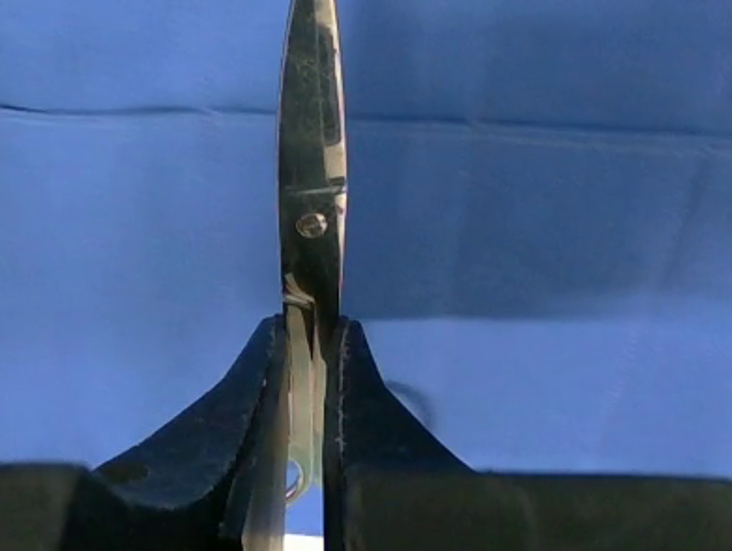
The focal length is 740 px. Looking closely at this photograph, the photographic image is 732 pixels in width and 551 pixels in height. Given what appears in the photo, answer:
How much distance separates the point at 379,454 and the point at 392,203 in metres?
0.068

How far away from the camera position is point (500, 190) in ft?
0.453

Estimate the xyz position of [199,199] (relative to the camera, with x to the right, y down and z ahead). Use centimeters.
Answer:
(-3.2, -1.5, 14.1)

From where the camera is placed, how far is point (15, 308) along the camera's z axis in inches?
6.30

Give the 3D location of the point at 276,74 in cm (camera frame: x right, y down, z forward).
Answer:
(-1.6, -3.5, 12.5)

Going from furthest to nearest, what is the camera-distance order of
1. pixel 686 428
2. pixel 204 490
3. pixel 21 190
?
pixel 686 428 → pixel 21 190 → pixel 204 490

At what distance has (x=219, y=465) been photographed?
7.7cm

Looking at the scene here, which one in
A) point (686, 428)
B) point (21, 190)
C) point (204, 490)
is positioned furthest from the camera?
point (686, 428)

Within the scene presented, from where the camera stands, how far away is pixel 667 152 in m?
0.132

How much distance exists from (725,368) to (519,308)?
4.9 centimetres

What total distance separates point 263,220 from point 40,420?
8.7 cm

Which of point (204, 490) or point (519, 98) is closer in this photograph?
point (204, 490)

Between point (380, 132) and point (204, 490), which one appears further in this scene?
point (380, 132)

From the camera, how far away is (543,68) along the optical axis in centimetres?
12.3

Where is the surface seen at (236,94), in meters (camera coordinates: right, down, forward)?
(-0.023, -0.032, 0.127)

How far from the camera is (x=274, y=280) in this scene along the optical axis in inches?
6.01

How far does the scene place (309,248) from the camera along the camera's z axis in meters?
0.122

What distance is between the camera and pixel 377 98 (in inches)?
5.01

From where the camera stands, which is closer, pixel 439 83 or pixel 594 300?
pixel 439 83

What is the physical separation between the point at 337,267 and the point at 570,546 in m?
0.095

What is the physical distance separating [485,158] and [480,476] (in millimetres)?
106

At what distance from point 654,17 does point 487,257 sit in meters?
0.053

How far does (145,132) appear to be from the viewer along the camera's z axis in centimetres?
13.2
